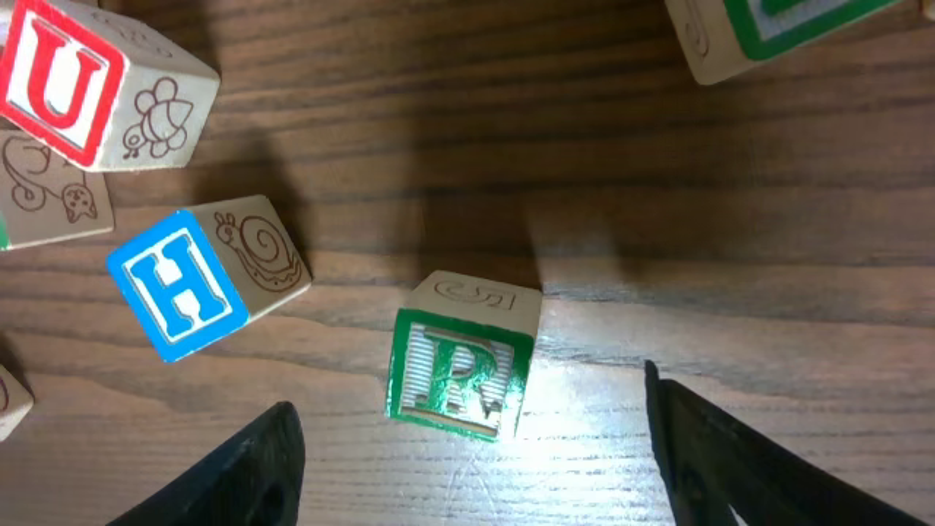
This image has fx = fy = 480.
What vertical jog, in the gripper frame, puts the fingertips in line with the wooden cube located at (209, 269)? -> 2.4 cm up
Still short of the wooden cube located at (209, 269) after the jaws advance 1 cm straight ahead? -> yes
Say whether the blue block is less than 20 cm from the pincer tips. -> yes
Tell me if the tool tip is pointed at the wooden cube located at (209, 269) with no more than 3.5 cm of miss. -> no
